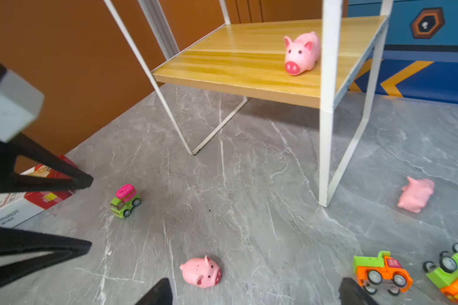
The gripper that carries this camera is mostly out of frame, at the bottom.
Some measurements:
Query: How much reach is still needed along the approach axis to get level with the orange truck @ (382, 272)? Reply in plain English.
Result: About 77 mm.
Query: How far off is the upside-down green truck @ (455, 272) from the hand's fingertips? Reply in plain English.
Result: About 224 mm from the upside-down green truck @ (455, 272).
Query: Would a move to the left bring the gripper in line with the orange truck @ (382, 272)? Answer yes or no.
Result: no
